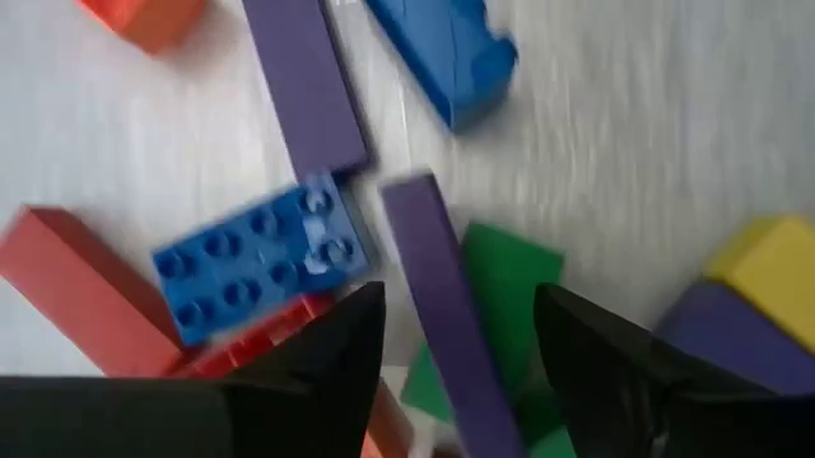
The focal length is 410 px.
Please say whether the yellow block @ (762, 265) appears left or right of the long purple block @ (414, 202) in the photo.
right

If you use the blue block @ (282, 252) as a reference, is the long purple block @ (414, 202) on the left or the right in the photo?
right

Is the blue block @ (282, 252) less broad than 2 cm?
No

